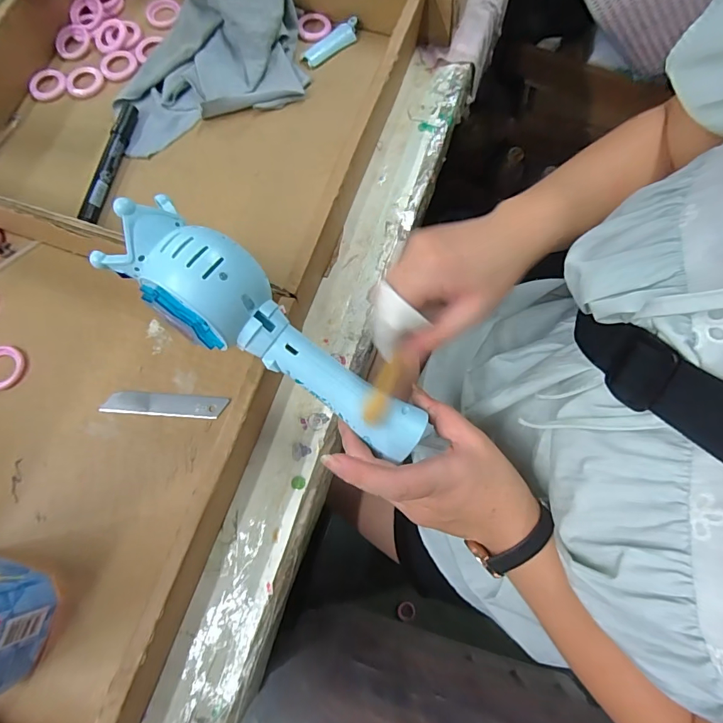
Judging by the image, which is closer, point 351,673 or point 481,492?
point 481,492

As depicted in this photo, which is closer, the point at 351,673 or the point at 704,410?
the point at 704,410

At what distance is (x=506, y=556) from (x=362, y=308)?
0.221 meters

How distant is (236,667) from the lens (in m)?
0.297

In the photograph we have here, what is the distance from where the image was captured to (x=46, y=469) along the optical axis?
0.331 metres

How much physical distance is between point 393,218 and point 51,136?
34.7 centimetres

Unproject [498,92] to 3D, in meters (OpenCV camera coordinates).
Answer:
(0.252, -0.493, 0.776)

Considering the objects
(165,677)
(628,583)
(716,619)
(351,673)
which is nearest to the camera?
(716,619)

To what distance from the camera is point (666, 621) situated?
19.3cm

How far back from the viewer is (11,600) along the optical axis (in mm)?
264

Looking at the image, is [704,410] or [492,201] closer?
[704,410]

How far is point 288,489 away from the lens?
1.083 feet

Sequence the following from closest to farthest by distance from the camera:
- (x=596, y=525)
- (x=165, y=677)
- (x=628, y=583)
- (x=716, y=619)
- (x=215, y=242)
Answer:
(x=716, y=619) < (x=628, y=583) < (x=596, y=525) < (x=215, y=242) < (x=165, y=677)

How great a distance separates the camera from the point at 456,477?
0.258 m

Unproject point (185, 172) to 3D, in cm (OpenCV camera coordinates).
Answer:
(-16.8, -18.0, 40.4)

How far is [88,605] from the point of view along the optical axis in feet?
0.997

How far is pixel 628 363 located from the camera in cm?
22.7

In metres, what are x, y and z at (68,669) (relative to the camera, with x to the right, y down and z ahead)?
(-0.202, 0.212, 0.291)

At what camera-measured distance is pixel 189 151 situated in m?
0.413

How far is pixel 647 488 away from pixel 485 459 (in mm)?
91

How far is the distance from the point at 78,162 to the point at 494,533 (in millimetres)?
486

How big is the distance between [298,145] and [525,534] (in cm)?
38.9

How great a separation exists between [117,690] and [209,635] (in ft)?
0.224
